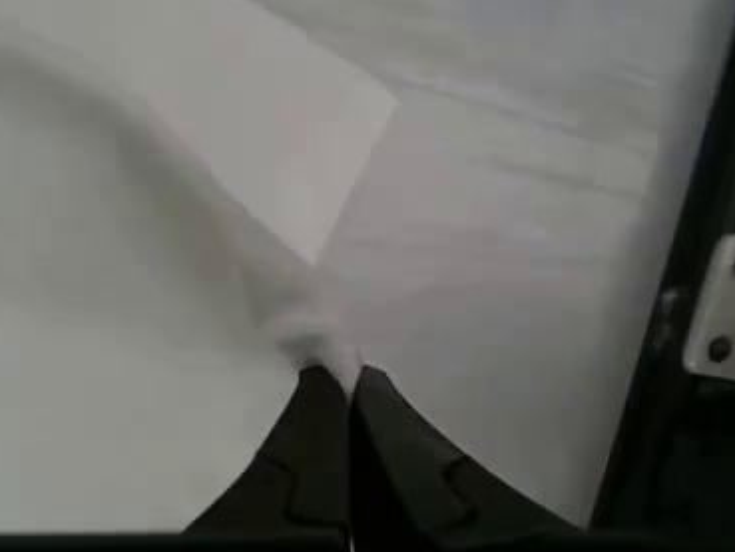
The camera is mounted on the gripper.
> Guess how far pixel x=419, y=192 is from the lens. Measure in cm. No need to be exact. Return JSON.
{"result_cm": 22}
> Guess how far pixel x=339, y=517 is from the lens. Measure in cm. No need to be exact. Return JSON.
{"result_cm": 6}
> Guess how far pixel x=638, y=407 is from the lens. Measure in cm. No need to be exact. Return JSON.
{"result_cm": 26}
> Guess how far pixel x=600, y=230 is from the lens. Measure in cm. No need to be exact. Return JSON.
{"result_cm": 26}
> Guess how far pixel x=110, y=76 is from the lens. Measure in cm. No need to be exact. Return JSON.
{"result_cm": 17}
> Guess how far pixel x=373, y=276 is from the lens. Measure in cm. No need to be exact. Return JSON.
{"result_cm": 22}
